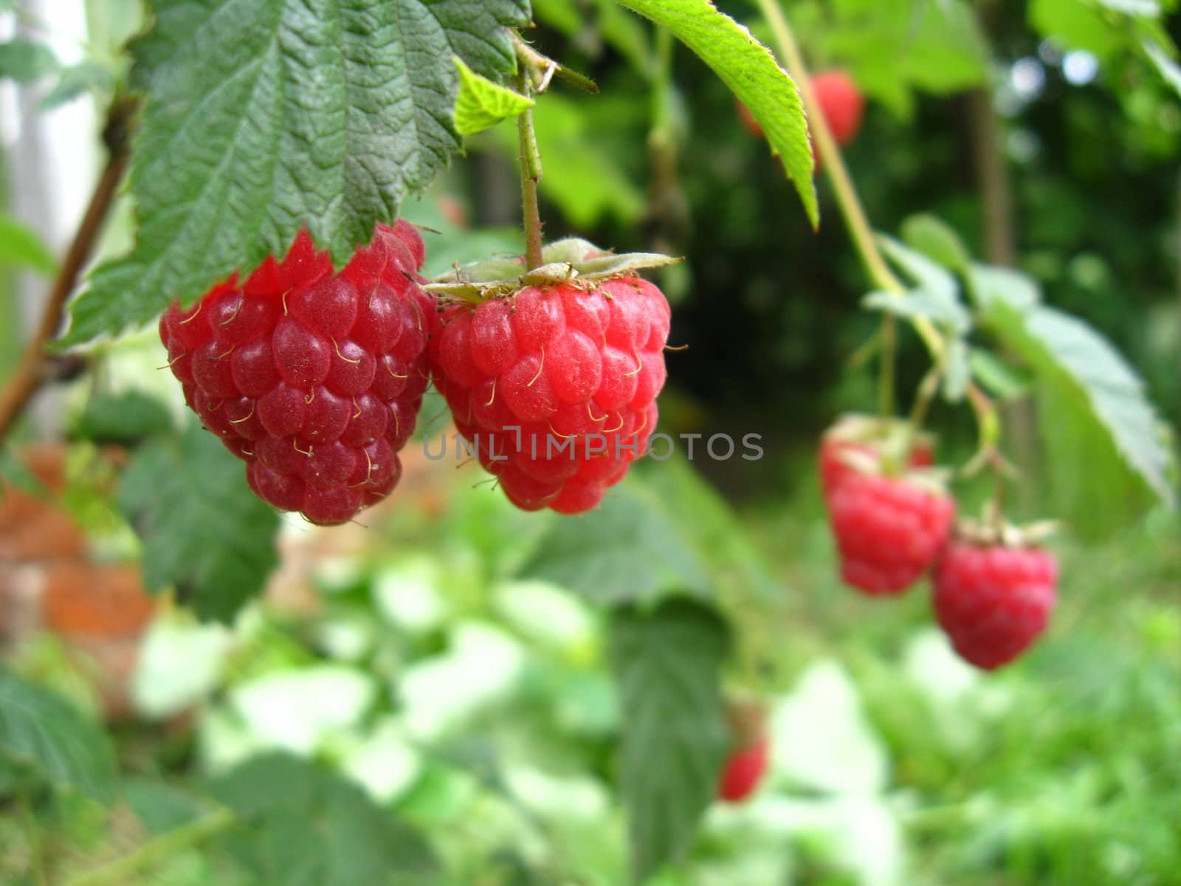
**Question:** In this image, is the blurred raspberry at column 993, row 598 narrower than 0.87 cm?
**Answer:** No.

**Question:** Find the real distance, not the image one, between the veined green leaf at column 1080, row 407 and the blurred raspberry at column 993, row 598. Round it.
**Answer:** Around 3 cm, point to point.

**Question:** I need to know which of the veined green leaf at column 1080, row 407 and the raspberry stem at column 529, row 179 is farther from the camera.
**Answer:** Looks like the veined green leaf.

